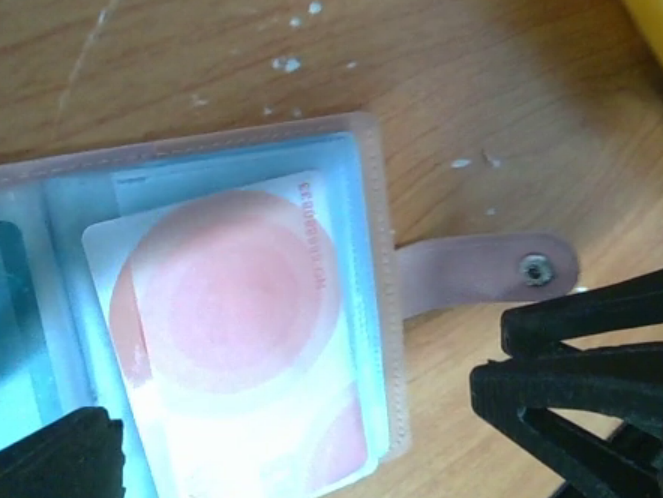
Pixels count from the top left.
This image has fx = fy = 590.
Relative to the camera, the spot at (111,167) sits at a depth of 4.9 in.
Relative to the camera, the spot at (363,161) is deeper than the spot at (185,290) by 1.1 in.
In camera coordinates, the spot at (362,117) has a depth of 6.1 in.
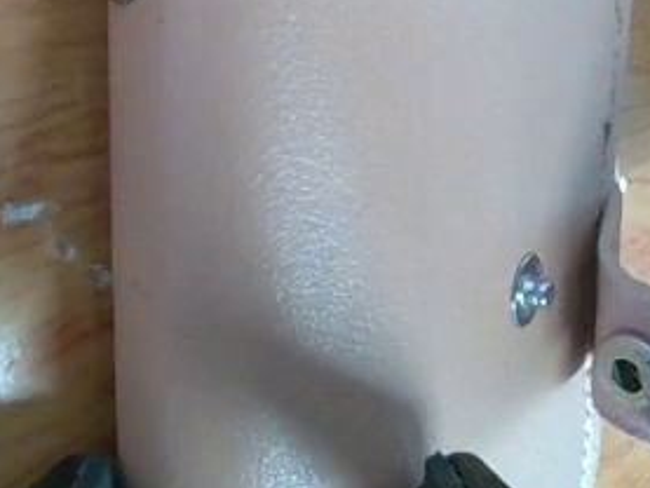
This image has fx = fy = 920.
Relative to the camera, the spot at (369,266) sits at a depth of 3.6 in.
Relative to the camera, the spot at (508,367) is deeper than the spot at (245,470) by 1.1 in.
In camera coordinates, the spot at (554,191) has a depth of 4.6 in.
